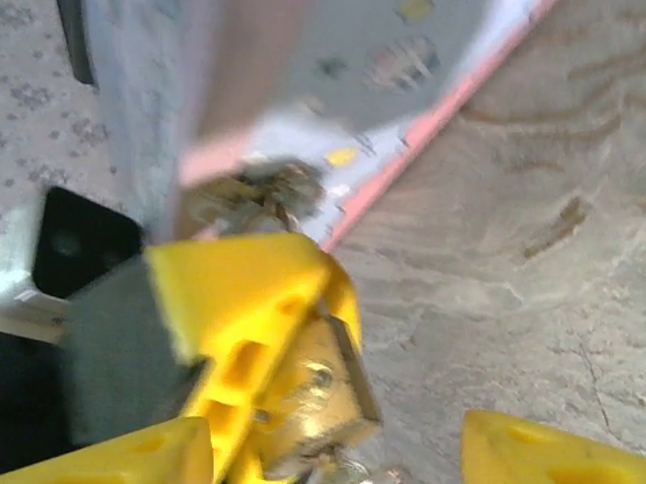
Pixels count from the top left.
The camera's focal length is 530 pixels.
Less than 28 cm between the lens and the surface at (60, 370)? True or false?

True

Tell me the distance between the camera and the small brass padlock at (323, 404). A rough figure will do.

Roughly 11 cm

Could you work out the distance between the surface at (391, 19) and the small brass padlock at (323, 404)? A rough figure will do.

Roughly 8 cm

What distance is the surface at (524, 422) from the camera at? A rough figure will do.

Roughly 8 cm

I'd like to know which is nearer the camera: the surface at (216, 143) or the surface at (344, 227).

The surface at (216, 143)

